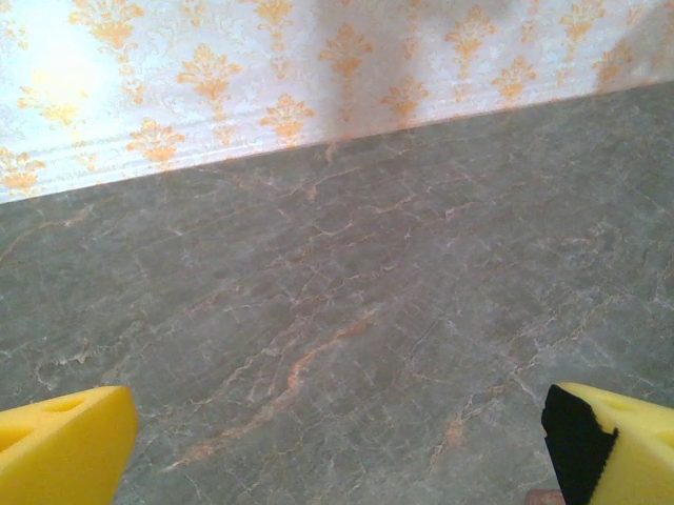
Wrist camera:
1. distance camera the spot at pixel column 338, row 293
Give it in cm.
34.5 cm
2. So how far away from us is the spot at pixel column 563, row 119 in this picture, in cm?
51.1 cm
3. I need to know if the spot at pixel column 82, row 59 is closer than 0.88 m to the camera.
yes
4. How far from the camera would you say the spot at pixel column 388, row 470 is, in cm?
25.4 cm
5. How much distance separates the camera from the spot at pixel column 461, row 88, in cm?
49.8 cm
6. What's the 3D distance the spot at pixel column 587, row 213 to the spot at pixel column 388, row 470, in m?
0.311 m
